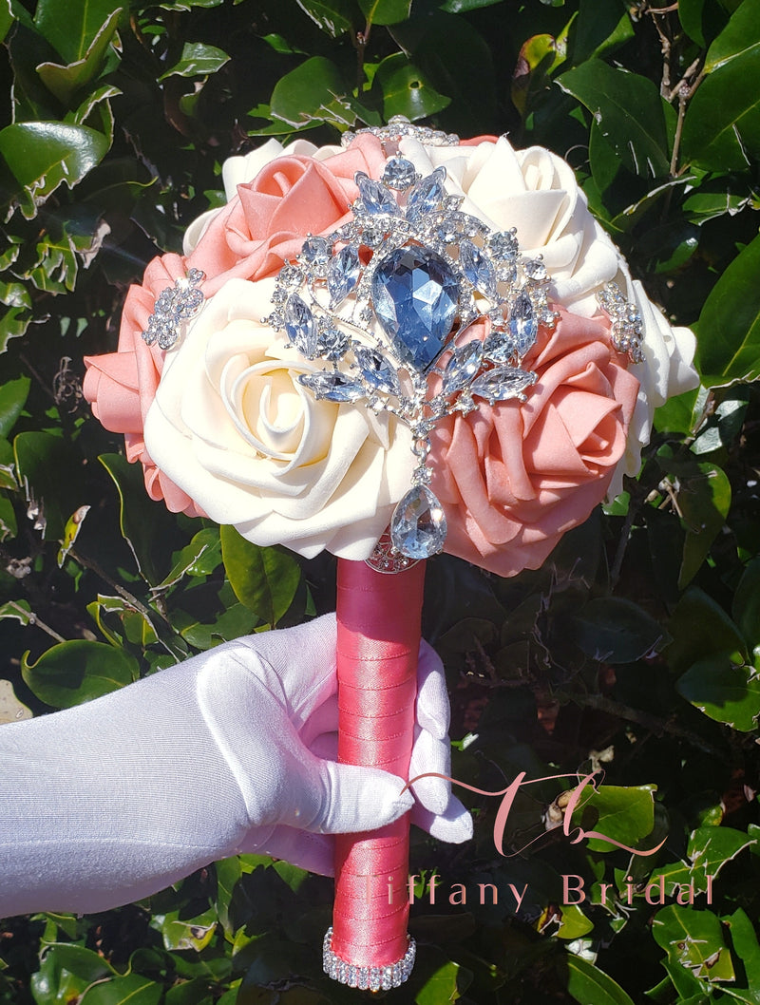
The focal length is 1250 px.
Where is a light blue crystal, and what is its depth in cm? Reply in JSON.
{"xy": [415, 302], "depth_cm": 34.3}
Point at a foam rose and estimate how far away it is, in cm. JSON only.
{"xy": [272, 436], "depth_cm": 34.0}
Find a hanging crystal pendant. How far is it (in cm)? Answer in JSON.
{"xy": [418, 523], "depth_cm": 34.2}
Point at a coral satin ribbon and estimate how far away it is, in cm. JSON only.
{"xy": [375, 746], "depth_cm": 41.2}
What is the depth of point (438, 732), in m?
0.431
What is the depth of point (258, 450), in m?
0.346
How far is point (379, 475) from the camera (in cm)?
34.3
